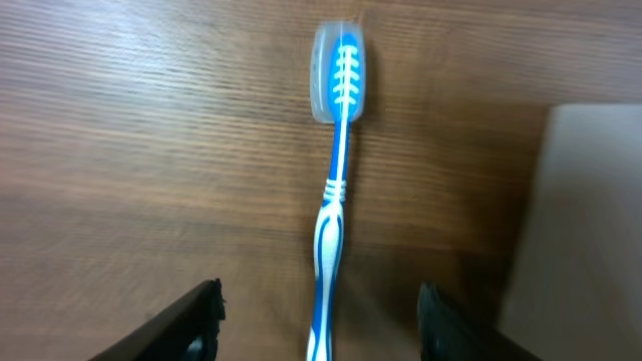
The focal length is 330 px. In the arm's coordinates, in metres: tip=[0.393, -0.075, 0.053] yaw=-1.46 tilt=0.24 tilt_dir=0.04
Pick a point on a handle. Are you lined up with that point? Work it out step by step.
Handle: pixel (331, 252)
Where the gripper would land: (318, 236)
Gap right in the picture ~ 0.005 m
Gap up in the picture ~ -0.008 m
Picture right, in the arm's axes = (cos(yaw), sin(yaw)) = (cos(-1.46), sin(-1.46)) = (0.111, -0.994)
Picture up, in the arm's axes = (-sin(yaw), cos(yaw)) = (0.994, 0.111)
Move = gap right * picture right + gap up * picture up = 0.005 * (0.111, -0.994) + (-0.008) * (0.994, 0.111) = (-0.007, -0.006) m
Goal = tip + move = (0.393, -0.075) + (-0.007, -0.006) = (0.386, -0.081) m
Length of the move = sqrt((-0.007)**2 + (-0.006)**2) = 0.009 m
Lined up (within 0.02 m)? 0.009 < 0.02, so yes
